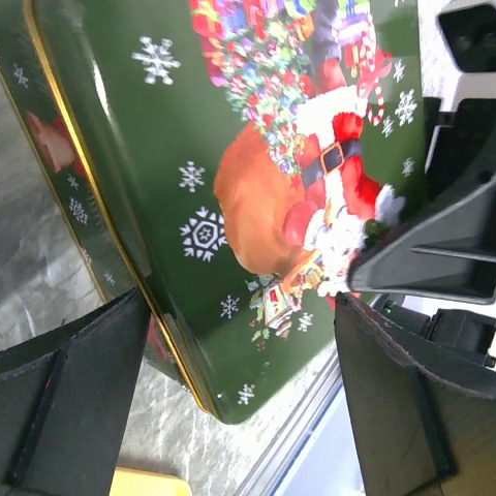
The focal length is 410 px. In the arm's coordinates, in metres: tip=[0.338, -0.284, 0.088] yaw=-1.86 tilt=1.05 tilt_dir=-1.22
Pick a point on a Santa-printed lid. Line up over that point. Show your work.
Santa-printed lid: at (270, 155)
Going straight down, the gripper lands at: (241, 298)
Error right in the picture ≈ 0.015 m
Error up in the picture ≈ 0.050 m
Picture right, in the arm's axes = (cos(yaw), sin(yaw)) = (cos(-1.86), sin(-1.86)) = (-0.285, -0.958)
Picture up, in the arm's axes = (-sin(yaw), cos(yaw)) = (0.958, -0.285)
Move = error right × picture right + error up × picture up = 0.015 × (-0.285, -0.958) + 0.050 × (0.958, -0.285) = (0.044, -0.029) m
Target = tip + move = (0.338, -0.284) + (0.044, -0.029) = (0.382, -0.313) m
Distance to move = √(0.044² + (-0.029)²) = 0.053 m
Lined up before the move (within 0.02 m)? 0.053 ≥ 0.02, so no
